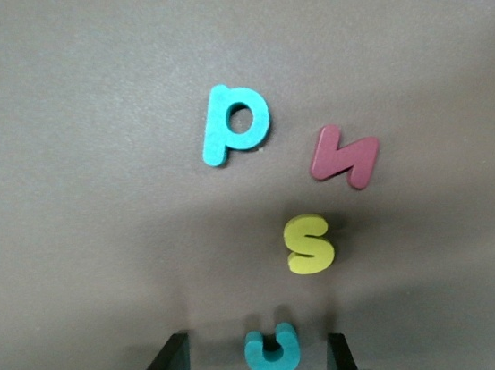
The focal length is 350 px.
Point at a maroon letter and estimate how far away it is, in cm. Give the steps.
Location: (345, 157)
Endpoints: (315, 149), (373, 167)
Size in pixels = √((373 - 315)² + (167 - 149)²) = 61 px
Physical size ≈ 2.5 cm
Distance from the camera = focal length · physical size / size in pixels = 350 · 2.5 / 61 = 14.3 cm
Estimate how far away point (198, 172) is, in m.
0.145
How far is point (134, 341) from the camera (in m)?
0.154
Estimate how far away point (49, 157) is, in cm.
14.1
